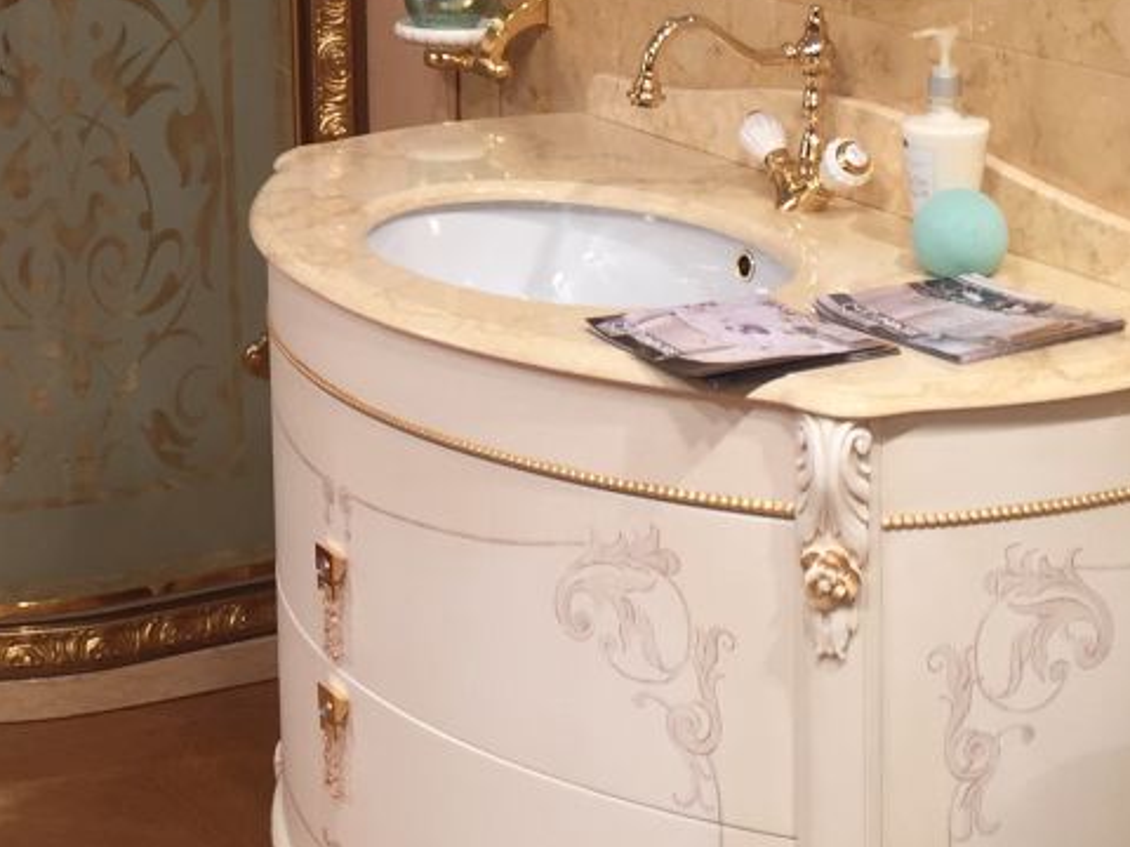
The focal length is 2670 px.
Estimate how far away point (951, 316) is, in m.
1.989
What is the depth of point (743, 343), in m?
1.948
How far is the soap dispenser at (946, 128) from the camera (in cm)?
217.4
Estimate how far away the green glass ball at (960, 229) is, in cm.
210.7
